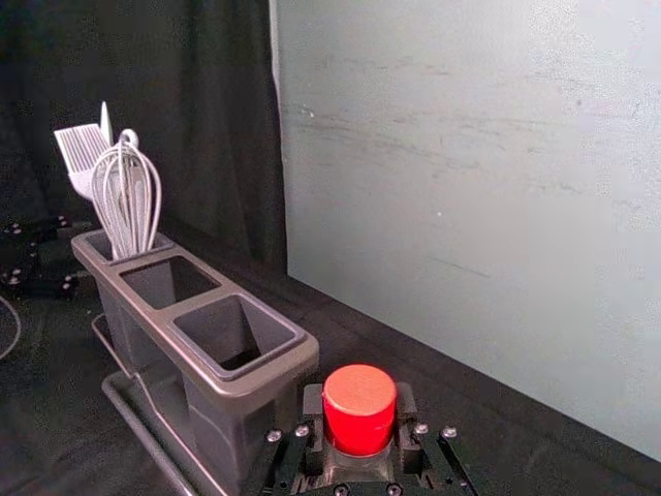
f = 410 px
Compare the depth of the spot at (528, 233) and the bottle at (360, 406); which is closer to the camera? Answer: the bottle at (360, 406)
the spot at (403, 422) vs the spot at (586, 440), which is further away Answer: the spot at (586, 440)
please estimate depth for the spot at (109, 424)
Give it in inches. A rough figure will do. Answer: 14 inches
